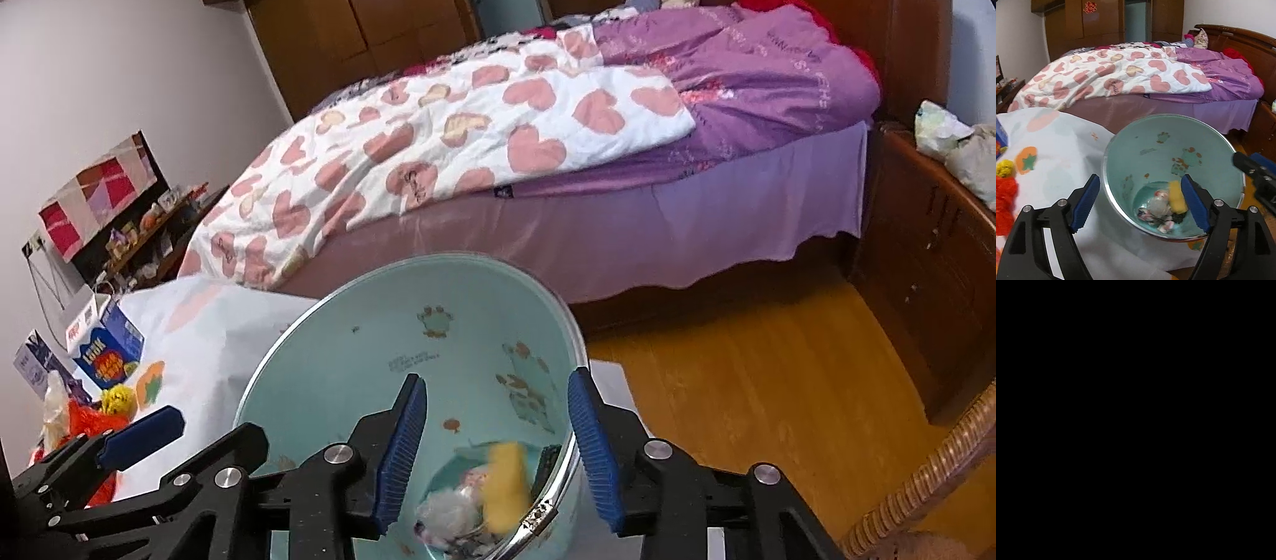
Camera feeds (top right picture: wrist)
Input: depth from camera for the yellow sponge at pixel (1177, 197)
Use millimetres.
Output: 289
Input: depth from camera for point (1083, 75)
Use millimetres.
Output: 641
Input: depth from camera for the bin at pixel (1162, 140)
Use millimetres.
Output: 293
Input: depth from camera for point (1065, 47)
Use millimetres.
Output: 2538
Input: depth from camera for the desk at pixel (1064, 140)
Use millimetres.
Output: 193
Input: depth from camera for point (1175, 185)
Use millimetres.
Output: 314
